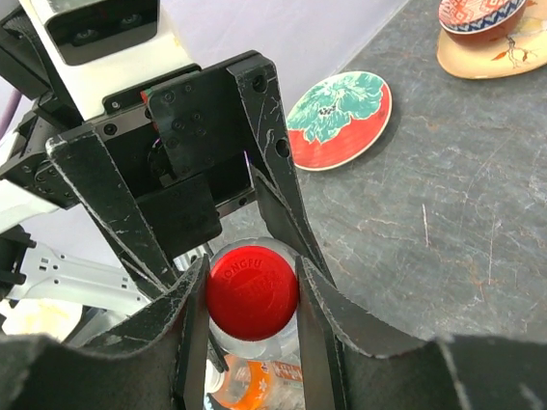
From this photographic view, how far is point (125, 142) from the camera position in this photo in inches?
7.21

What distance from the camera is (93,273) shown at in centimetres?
48.4

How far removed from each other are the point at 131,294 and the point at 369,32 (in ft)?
2.285

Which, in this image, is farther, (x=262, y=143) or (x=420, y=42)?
(x=420, y=42)

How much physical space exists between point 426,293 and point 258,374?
0.822ft

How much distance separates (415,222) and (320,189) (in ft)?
0.592

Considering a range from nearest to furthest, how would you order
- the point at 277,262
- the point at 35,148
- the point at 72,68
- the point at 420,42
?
the point at 277,262 → the point at 72,68 → the point at 35,148 → the point at 420,42

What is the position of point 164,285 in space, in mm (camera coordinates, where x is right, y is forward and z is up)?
(-51, 173, -37)

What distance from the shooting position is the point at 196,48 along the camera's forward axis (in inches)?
27.36

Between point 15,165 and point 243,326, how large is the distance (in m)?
0.236

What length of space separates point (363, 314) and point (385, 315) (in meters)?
0.463

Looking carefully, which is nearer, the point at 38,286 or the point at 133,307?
the point at 38,286

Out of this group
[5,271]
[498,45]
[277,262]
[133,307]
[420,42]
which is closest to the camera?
[277,262]

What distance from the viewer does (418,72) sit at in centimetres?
67.4

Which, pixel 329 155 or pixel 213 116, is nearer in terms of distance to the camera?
pixel 213 116

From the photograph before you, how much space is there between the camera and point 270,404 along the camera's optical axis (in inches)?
15.92

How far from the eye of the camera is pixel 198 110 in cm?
18.0

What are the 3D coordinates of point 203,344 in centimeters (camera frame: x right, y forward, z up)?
(-2.1, 11.2, -4.2)

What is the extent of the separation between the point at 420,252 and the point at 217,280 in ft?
1.523

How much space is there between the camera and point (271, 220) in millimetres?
218

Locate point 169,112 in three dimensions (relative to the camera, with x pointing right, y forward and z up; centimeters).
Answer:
(-4.8, 17.3, 4.3)

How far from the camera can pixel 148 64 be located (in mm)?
173

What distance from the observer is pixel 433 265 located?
20.11 inches
